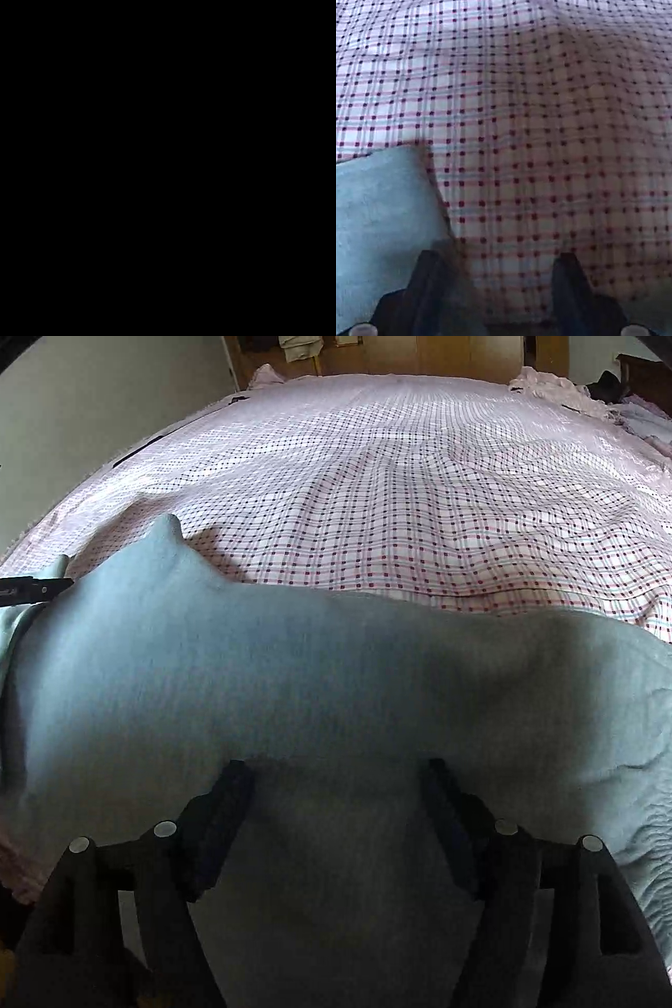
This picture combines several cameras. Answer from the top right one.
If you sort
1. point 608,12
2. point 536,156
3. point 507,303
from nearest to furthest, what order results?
point 507,303, point 536,156, point 608,12

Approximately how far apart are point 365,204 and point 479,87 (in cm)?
6.5

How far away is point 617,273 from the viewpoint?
0.120 meters

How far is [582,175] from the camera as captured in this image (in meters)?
0.134

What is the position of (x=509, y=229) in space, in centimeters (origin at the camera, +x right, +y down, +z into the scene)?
(0.2, 2.1, 12.6)

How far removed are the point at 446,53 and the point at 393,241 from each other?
88 mm

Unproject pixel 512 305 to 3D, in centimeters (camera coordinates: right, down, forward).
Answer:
(0.3, 4.4, 11.5)

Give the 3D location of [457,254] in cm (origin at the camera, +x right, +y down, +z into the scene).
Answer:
(-1.5, 2.8, 12.2)

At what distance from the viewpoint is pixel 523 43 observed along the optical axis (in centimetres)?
16.3

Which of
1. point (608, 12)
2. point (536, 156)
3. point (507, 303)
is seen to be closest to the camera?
point (507, 303)

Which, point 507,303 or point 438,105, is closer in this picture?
point 507,303

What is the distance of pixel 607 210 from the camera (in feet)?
0.421

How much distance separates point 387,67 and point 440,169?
60 mm

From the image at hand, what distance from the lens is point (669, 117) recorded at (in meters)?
0.146

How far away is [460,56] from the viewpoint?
161 mm

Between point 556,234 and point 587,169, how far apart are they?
2.7cm

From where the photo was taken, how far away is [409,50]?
165mm

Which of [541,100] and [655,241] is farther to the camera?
[541,100]

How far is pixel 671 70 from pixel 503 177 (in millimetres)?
96

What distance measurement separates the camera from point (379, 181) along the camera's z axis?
131mm

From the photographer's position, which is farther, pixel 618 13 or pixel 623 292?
pixel 618 13

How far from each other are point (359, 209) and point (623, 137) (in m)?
0.102

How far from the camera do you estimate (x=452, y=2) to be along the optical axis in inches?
7.09
